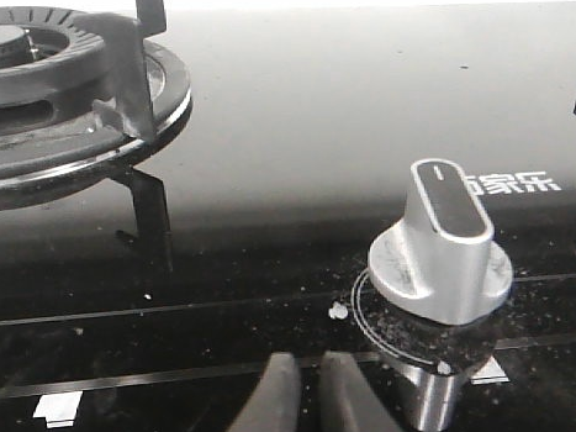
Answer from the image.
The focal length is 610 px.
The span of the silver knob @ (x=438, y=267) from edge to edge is 0.036 meters.
